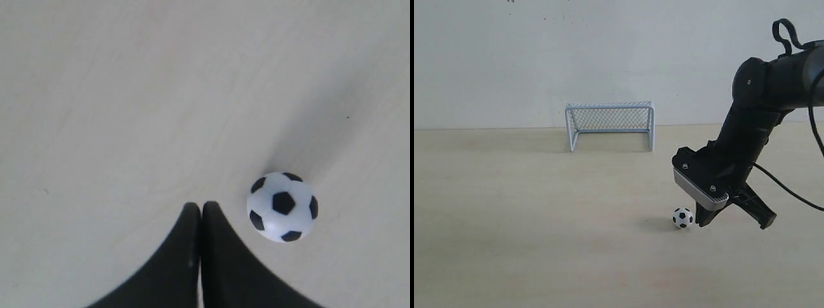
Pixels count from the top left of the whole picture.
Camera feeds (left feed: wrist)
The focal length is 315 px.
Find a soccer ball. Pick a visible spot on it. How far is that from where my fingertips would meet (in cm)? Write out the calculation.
Where the fingertips would meet: pixel (202, 225), depth ≈ 12.0 cm
Soccer ball: pixel (281, 207), depth ≈ 14.9 cm
Ahead = object depth - fingertip depth = 14.9 - 12.0 = 2.9 cm
Right of the fingertips ≈ 3.7 cm
Down from the fingertips ≈ -0.1 cm
Distance = √(ahead² + right² + down²) = √(2.9² + 3.7² + (-0.1)²) = 4.7 cm
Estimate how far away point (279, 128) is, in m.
0.178
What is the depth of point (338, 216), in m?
0.188
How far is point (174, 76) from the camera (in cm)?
16.9
